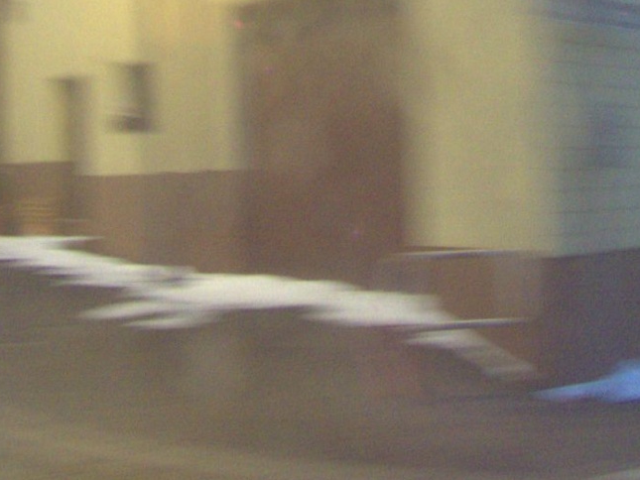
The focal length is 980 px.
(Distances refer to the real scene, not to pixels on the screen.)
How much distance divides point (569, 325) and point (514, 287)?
1.82 feet

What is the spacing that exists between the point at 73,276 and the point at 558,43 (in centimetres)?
523

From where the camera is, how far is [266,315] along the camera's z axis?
7.54 metres

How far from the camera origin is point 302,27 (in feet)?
27.4

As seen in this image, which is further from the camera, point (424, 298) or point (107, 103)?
point (107, 103)

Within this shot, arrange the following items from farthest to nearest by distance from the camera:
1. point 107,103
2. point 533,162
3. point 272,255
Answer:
point 107,103
point 272,255
point 533,162

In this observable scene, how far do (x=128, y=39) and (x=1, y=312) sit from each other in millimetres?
3301

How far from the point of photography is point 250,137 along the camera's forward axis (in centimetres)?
902

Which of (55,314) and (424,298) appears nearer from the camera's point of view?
(424,298)

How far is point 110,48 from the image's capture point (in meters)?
10.4

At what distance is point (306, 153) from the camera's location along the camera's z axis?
8.43m

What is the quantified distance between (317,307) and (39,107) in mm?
5846

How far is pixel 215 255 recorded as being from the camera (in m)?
9.14

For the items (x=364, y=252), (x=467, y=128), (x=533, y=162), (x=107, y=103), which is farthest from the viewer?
(x=107, y=103)

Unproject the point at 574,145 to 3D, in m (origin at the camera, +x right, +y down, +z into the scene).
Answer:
(1.70, -0.61, 6.51)

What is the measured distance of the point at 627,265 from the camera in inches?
277

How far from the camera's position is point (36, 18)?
11818 mm

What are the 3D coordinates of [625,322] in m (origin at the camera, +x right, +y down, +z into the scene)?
(2.17, 0.56, 7.02)

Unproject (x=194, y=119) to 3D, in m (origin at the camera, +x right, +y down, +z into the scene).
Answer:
(-1.19, -1.10, 9.23)

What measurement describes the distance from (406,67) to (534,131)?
1.33 metres

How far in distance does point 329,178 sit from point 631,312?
2601 mm

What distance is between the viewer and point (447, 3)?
6722mm

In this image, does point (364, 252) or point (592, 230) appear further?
point (364, 252)
